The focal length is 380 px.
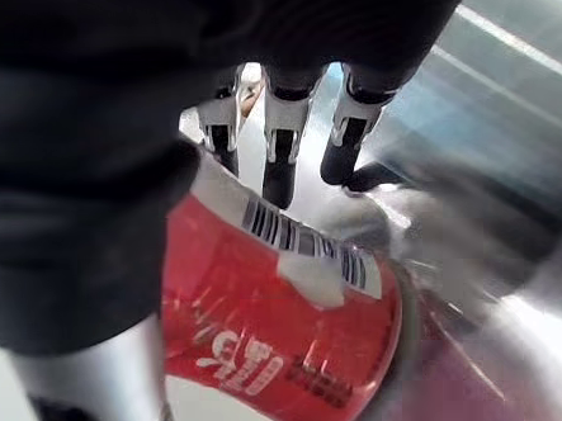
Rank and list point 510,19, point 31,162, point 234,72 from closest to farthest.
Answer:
point 31,162 < point 234,72 < point 510,19

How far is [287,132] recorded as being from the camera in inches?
6.58

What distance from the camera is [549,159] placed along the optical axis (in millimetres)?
179

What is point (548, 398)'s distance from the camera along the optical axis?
0.501 ft

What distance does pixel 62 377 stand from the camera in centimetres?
6.1

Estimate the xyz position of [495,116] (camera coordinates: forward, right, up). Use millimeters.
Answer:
(191, 95, 41)

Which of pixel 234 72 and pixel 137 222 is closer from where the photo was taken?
pixel 137 222

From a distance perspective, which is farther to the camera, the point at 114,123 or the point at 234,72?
the point at 234,72

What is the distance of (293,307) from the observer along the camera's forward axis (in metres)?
0.135

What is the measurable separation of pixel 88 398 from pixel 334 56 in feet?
0.275

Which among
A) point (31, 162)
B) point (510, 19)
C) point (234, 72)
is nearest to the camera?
point (31, 162)

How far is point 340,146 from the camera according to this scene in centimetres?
16.6

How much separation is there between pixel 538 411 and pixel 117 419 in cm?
15.9

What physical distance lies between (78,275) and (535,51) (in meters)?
0.194

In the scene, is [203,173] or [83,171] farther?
[203,173]

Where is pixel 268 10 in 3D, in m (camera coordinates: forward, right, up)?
(0.066, -0.002, 0.032)

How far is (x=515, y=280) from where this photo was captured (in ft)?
0.576

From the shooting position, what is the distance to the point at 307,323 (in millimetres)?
137

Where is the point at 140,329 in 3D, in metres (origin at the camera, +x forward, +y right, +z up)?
(0.066, -0.026, -0.022)

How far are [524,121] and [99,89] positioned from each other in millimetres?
187

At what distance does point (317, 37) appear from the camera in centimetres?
7.8

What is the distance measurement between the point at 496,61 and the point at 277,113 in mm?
102
